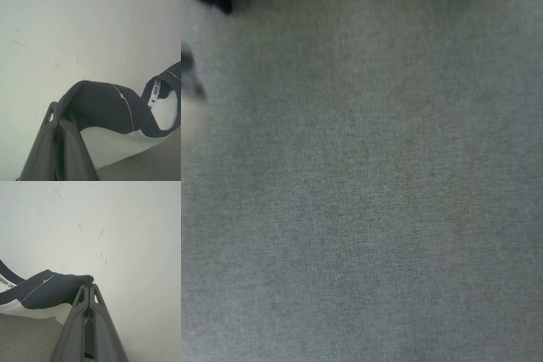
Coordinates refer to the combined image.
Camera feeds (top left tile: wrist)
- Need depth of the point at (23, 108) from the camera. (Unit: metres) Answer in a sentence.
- The point at (23, 108) is at a depth of 0.281 m.
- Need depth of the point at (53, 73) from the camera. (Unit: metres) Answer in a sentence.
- The point at (53, 73) is at a depth of 0.302 m.
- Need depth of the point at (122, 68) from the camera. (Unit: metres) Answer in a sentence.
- The point at (122, 68) is at a depth of 0.430 m.
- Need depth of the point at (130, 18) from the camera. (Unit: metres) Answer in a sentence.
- The point at (130, 18) is at a depth of 0.396 m.
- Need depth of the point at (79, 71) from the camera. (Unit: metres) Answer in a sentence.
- The point at (79, 71) is at a depth of 0.343 m.
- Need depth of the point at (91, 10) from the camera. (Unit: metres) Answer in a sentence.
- The point at (91, 10) is at a depth of 0.317 m.
